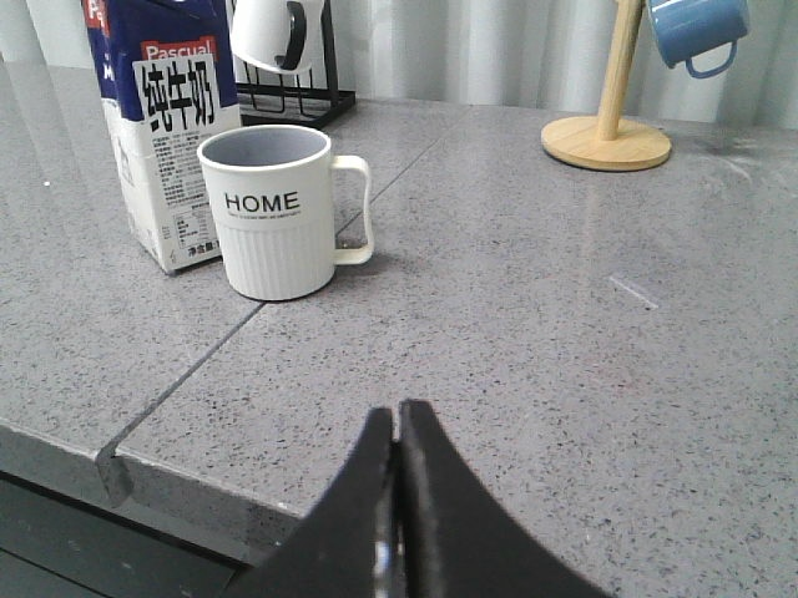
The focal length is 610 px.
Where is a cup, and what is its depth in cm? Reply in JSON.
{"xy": [267, 173], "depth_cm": 35.8}
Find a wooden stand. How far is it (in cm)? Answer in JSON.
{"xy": [602, 142], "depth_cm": 62.0}
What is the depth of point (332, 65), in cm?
73.4
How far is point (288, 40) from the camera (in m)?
0.640
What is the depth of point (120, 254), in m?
0.469
